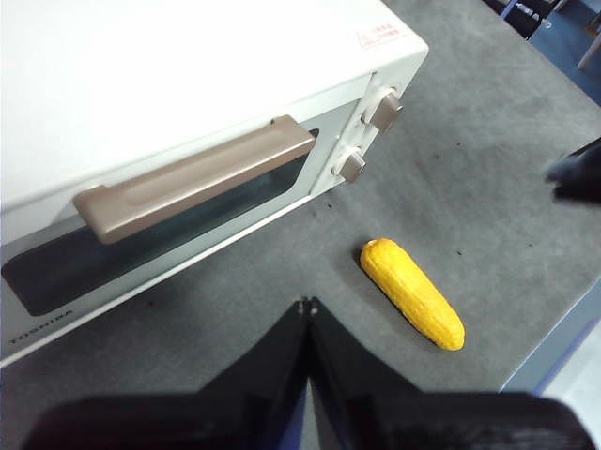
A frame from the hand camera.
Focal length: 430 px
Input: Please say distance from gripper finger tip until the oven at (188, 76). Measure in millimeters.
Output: 185 millimeters from the fingertips.
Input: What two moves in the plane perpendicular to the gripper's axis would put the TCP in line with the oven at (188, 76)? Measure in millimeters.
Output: It's 70 millimeters to the left and 65 millimeters up.
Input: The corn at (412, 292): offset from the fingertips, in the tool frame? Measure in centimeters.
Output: In the end effector's own frame, reaching the corn at (412, 292) takes a move of 10 centimeters to the right, 14 centimeters down and 27 centimeters forward.
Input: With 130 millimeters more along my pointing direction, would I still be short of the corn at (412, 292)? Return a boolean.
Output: true
